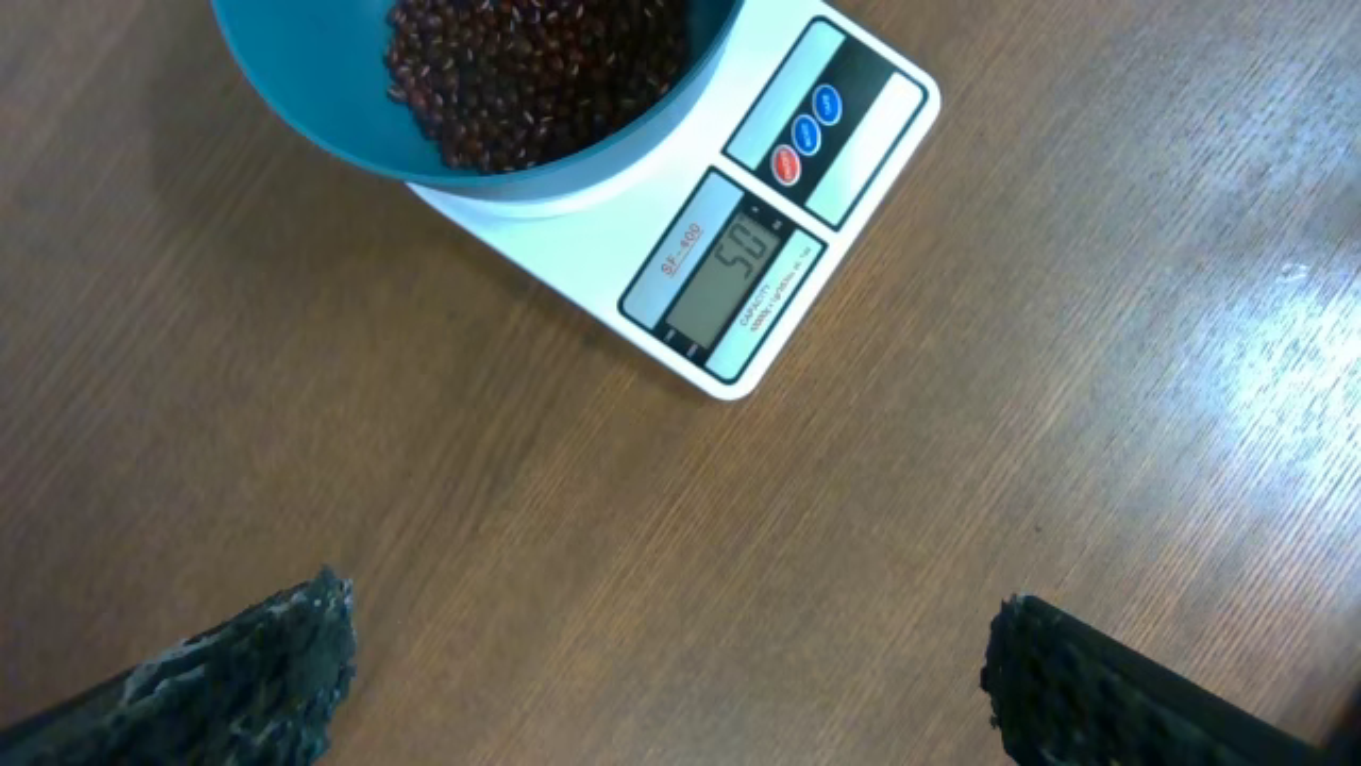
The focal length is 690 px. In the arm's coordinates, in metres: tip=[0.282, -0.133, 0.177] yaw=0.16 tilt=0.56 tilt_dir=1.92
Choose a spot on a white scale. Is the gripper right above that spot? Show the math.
White scale: pixel (696, 245)
Going straight down, the gripper lands at: (732, 510)
Gap right in the picture ≈ -0.014 m
Gap up in the picture ≈ 0.104 m
Picture right, in the arm's axes = (cos(yaw), sin(yaw)) = (cos(0.16), sin(0.16)) = (0.987, 0.159)
Picture up, in the arm's axes = (-sin(yaw), cos(yaw)) = (-0.159, 0.987)
Move = gap right · picture right + gap up · picture up = -0.014 · (0.987, 0.159) + 0.104 · (-0.159, 0.987) = (-0.030, 0.100) m
Target = tip + move = (0.282, -0.133) + (-0.030, 0.100) = (0.252, -0.033) m
Length of the move = √((-0.030)² + 0.100²) = 0.104 m
Lined up (within 0.02 m)? 0.104 ≥ 0.02, so no
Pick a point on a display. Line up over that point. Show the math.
Display: pixel (745, 247)
Going straight down, the gripper lands at: (732, 510)
Gap right in the picture ≈ 0.004 m
Gap up in the picture ≈ 0.103 m
Picture right, in the arm's axes = (cos(yaw), sin(yaw)) = (cos(0.16), sin(0.16)) = (0.987, 0.159)
Picture up, in the arm's axes = (-sin(yaw), cos(yaw)) = (-0.159, 0.987)
Move = gap right · picture right + gap up · picture up = 0.004 · (0.987, 0.159) + 0.103 · (-0.159, 0.987) = (-0.012, 0.102) m
Target = tip + move = (0.282, -0.133) + (-0.012, 0.102) = (0.270, -0.031) m
Length of the move = √((-0.012)² + 0.102²) = 0.103 m
Lined up already (within 0.02 m)? 0.103 ≥ 0.02, so no
